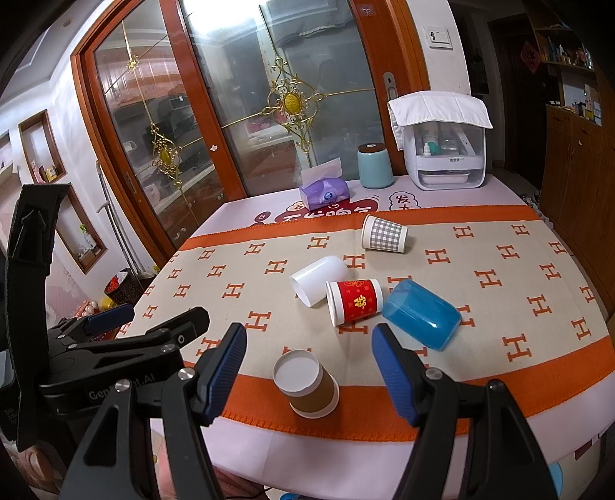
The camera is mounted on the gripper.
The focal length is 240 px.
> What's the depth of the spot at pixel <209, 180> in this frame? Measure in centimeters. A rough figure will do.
That's 100 centimeters.
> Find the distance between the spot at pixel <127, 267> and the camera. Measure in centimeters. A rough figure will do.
The depth is 129 centimeters.
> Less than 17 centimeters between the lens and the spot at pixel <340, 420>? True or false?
false
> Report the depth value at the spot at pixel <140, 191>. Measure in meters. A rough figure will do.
It's 1.06 meters away.
